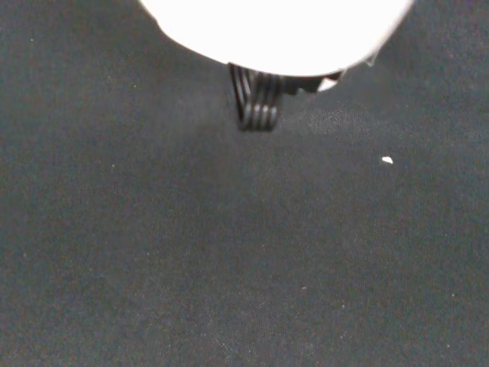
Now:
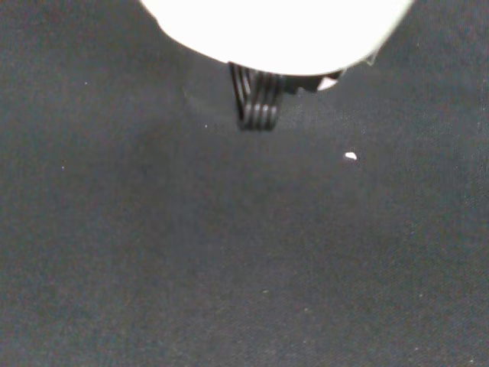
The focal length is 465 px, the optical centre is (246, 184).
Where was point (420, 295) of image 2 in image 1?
[453, 295]
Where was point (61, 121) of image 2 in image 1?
[111, 122]
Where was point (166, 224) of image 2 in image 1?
[210, 221]
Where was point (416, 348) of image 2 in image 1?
[447, 345]
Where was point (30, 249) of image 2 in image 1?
[80, 242]
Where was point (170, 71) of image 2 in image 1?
[214, 77]
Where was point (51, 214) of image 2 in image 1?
[101, 209]
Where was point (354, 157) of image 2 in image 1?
[391, 161]
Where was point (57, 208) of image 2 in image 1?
[107, 204]
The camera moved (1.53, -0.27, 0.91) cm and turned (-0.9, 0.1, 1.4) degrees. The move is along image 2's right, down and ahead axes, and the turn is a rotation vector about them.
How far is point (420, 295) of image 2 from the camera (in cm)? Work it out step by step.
In image 1: (453, 295)
Lens distortion: small
With the camera's turn undone = (453, 295) rotated by (0.9, -0.1, -1.4) degrees = (454, 282)
Parallax in x = 454 - 420 = 34 px
Pixels from centre = 454 - 246 = 208 px
Depth = (focal length * move right - pixels from centre * move ahead) / parallax = (465 * 1.53 - 208 * 0.91) / 34 = (711.45 - 189.28) / 34 = 522.17 / 34 = 15.4 cm
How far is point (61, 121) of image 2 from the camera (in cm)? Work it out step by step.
In image 1: (111, 122)
Lens distortion: small
With the camera's turn undone = (111, 122) rotated by (0.9, -0.1, -1.4) degrees = (108, 118)
Parallax in x = 108 - 61 = 47 px
Pixels from centre = 108 - 246 = -138 px
Depth = (focal length * move right - pixels from centre * move ahead) / parallax = (465 * 1.53 - (-138) * 0.91) / 47 = (711.45 - (-125.58)) / 47 = 837.03 / 47 = 17.8 cm
